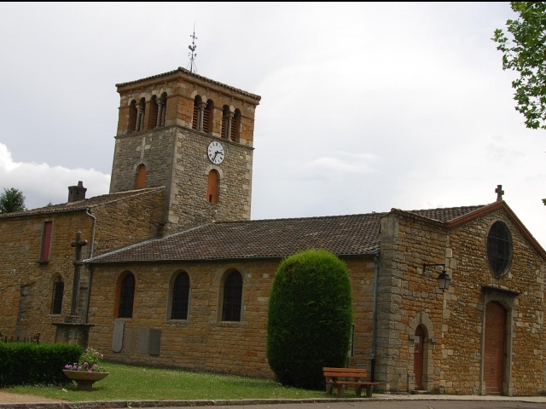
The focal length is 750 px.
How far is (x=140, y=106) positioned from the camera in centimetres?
3572

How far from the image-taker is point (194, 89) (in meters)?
34.6

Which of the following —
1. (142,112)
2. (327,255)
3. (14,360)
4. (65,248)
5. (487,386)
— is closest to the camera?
(14,360)

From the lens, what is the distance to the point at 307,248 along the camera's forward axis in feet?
77.9

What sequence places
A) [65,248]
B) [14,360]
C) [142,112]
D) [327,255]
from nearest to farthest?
[14,360] < [327,255] < [65,248] < [142,112]

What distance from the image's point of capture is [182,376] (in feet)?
69.2

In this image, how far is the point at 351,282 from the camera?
21.9 metres

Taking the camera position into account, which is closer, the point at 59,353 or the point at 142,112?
the point at 59,353

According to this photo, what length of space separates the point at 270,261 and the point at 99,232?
8.76 m

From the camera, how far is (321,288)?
19.4m

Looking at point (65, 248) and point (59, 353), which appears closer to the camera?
point (59, 353)

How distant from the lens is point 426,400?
1953 centimetres

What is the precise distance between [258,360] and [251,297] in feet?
6.67

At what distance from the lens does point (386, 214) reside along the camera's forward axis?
2152 cm

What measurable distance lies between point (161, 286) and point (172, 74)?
1146 cm

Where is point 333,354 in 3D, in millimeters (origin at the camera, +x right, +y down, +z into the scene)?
(1549, 3856, 19234)

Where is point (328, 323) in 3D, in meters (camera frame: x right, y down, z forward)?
(1.44, 3.06, 19.20)

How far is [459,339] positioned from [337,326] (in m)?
6.10

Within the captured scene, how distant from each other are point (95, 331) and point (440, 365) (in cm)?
1321

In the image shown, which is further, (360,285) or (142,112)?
(142,112)

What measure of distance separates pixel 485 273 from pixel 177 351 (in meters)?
10.9

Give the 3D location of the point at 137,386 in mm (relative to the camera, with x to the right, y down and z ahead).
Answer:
(-3024, 4074, 16703)

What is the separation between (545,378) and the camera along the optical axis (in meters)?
27.5
